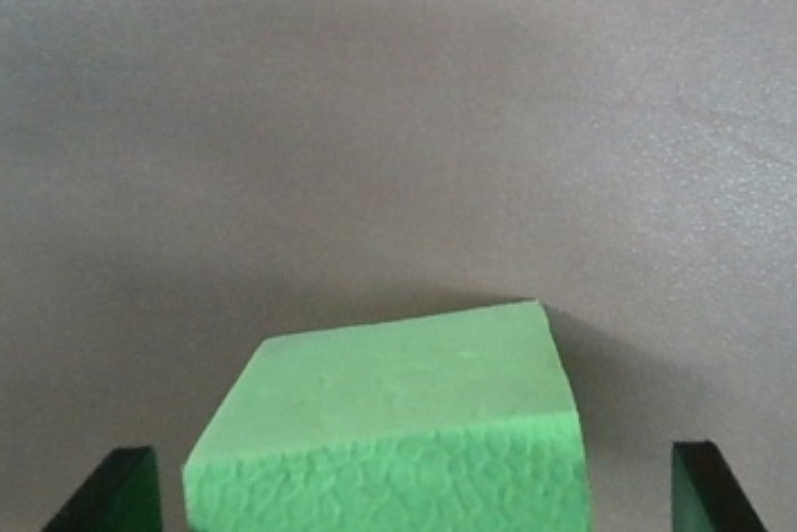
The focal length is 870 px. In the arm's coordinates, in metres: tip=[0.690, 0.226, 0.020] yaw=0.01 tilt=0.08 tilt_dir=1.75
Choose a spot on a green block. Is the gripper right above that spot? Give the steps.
Green block: pixel (392, 510)
Where the gripper would land: (418, 456)
Gap right in the picture ≈ -0.001 m
Gap up in the picture ≈ 0.007 m (measured parallel to the ground, though from here the point appears below the landing spot)
Picture right, in the arm's axes = (cos(yaw), sin(yaw)) = (cos(0.01), sin(0.01)) = (1.000, 0.010)
Picture up, in the arm's axes = (-sin(yaw), cos(yaw)) = (-0.010, 1.000)
Move = gap right * picture right + gap up * picture up = -0.001 * (1.000, 0.010) + 0.007 * (-0.010, 1.000) = (-0.001, 0.007) m
New position = tip + move = (0.690, 0.226) + (-0.001, 0.007) = (0.689, 0.233) m
Distance to move = sqrt((-0.001)^2 + 0.007^2) = 0.007 m
Lined up (within 0.02 m)? 0.007 < 0.02, so yes
